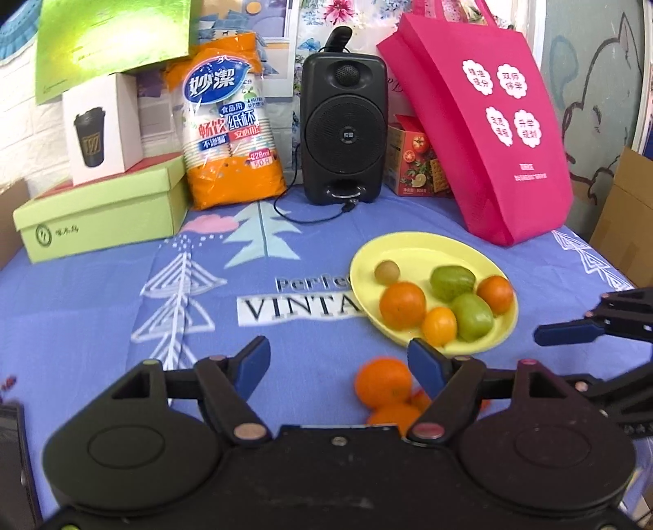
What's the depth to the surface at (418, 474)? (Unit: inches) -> 1.8 inches
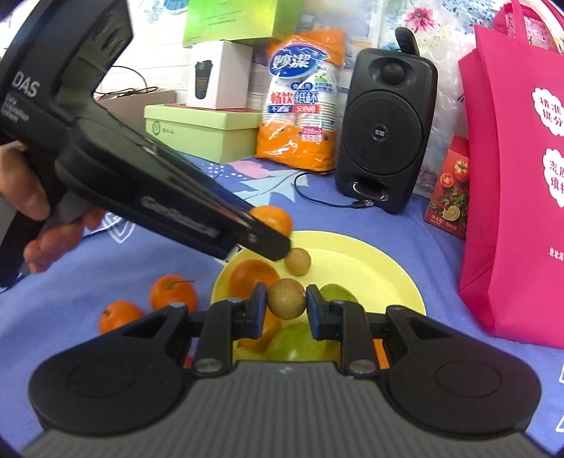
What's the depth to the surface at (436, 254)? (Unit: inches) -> 11.1 inches
